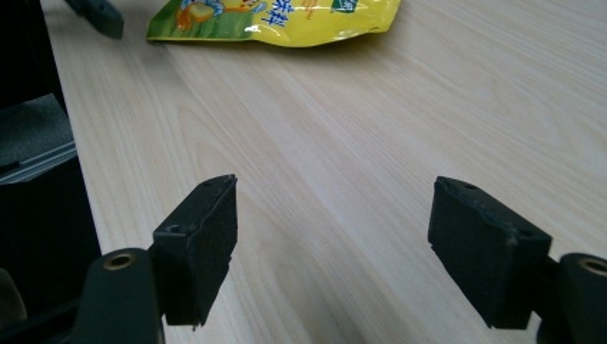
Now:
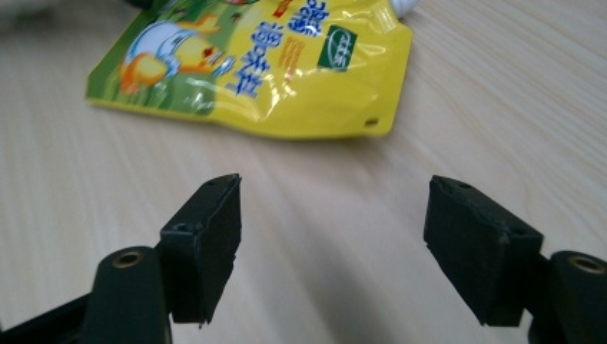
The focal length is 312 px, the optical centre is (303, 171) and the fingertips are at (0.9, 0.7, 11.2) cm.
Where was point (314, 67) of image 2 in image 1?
[329, 6]
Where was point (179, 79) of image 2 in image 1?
[224, 16]
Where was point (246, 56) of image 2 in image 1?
[276, 2]
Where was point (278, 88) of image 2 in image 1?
[301, 20]
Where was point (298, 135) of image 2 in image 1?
[317, 44]
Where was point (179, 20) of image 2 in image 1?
out of view
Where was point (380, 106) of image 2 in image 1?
[379, 22]
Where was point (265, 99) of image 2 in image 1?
[291, 28]
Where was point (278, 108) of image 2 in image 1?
[301, 32]
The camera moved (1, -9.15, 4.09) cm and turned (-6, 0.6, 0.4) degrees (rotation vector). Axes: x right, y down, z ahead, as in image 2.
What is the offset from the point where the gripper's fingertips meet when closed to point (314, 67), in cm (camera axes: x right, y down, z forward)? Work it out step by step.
Same point in image 1: (329, 6)
Lens distortion: small
With the camera's turn undone = (329, 6) rotated by (6, -0.6, -0.4) degrees = (326, -38)
Disparity in y = -38 - 67 = -105 px
Pixels from centre = -38 - 171 = -209 px
Depth = (focal length * move down - pixels from centre * move ahead) / disparity = (312 * (-9.15) - (-209) * 4.09) / (-105) = (-2854.8 - (-854.81)) / (-105) = -1999.99 / (-105) = 19.0 cm
Right of the camera = (x - centre x) * depth / focal length = (314 - 303) * 19.0 / 312 = 0.7 cm
Down from the camera = (y - centre y) * depth / focal length = (67 - 171) * 19.0 / 312 = -6.3 cm
From the fingertips = (right, down, depth) - fingertips = (0.7, -6.3, 19.0) - (0.9, 0.7, 11.2) = (-0.2, -7.0, 7.8) cm
Is that point where the fingertips would close? no
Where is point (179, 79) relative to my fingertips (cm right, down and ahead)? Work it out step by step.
Same point in image 1: (224, 16)
Lens distortion: small
With the camera's turn undone = (224, 16) rotated by (6, -0.6, -0.4) degrees = (214, -27)
Disparity in y = -27 - 79 = -106 px
Pixels from centre = -27 - 171 = -198 px
Depth = (focal length * move down - pixels from centre * move ahead) / disparity = (312 * (-9.15) - (-198) * 4.09) / (-106) = (-2854.8 - (-809.82)) / (-106) = -2044.98 / (-106) = 19.3 cm
Right of the camera = (x - centre x) * depth / focal length = (179 - 303) * 19.3 / 312 = -7.7 cm
Down from the camera = (y - centre y) * depth / focal length = (79 - 171) * 19.3 / 312 = -5.7 cm
From the fingertips = (right, down, depth) - fingertips = (-7.7, -5.7, 19.3) - (0.9, 0.7, 11.2) = (-8.6, -6.4, 8.1) cm
Is that point where the fingertips would close? no
